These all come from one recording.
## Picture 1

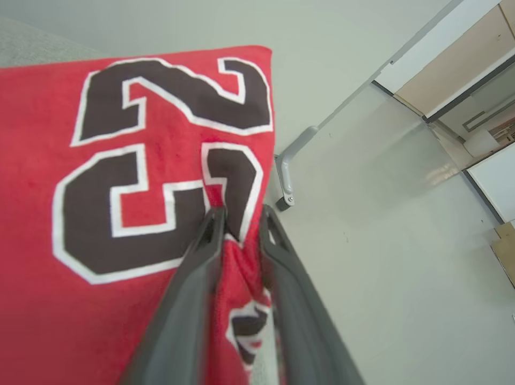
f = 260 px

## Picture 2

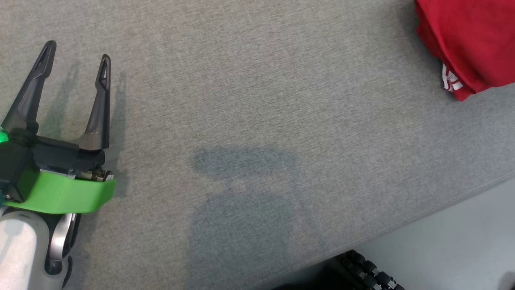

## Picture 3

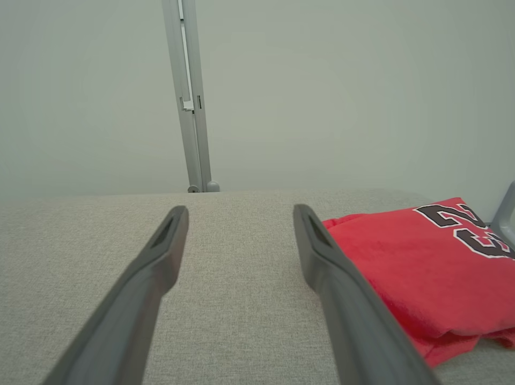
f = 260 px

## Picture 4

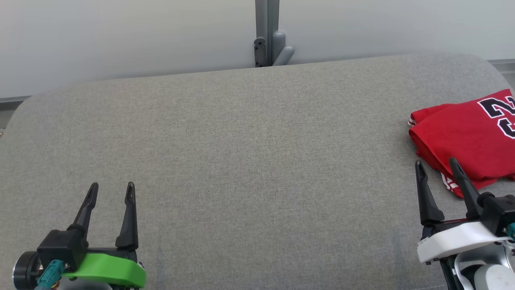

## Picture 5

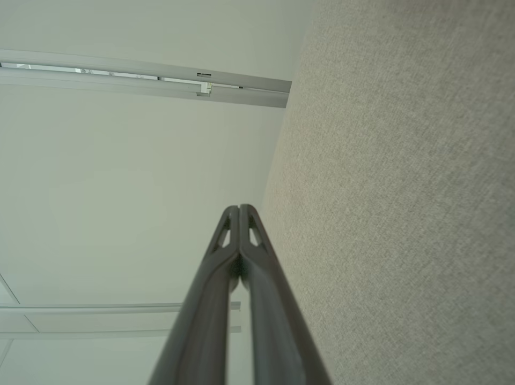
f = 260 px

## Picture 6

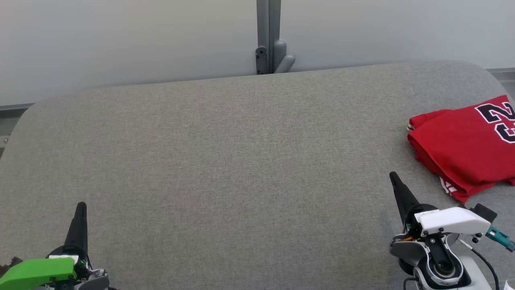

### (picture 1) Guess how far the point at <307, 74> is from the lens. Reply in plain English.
The depth is 28.1 in.

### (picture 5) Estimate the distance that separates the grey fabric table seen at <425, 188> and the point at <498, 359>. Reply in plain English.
Around 3.6 in.

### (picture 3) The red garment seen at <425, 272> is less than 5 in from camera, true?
No

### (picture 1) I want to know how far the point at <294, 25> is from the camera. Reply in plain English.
It's roughly 23.6 in from the lens.

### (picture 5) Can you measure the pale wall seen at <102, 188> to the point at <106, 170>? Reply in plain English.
I'd say 2.3 in.

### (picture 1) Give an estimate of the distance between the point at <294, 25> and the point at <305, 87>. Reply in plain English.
Estimated: 6.9 in.

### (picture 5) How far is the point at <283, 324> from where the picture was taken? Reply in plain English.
That's 2.4 in.

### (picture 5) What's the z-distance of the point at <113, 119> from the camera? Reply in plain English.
The camera is 24.0 in from the point at <113, 119>.

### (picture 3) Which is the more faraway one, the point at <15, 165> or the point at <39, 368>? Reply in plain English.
My answer is the point at <15, 165>.

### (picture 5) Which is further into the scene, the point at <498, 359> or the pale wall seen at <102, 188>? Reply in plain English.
I think the pale wall seen at <102, 188>.

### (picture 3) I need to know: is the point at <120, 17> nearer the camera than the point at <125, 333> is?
No

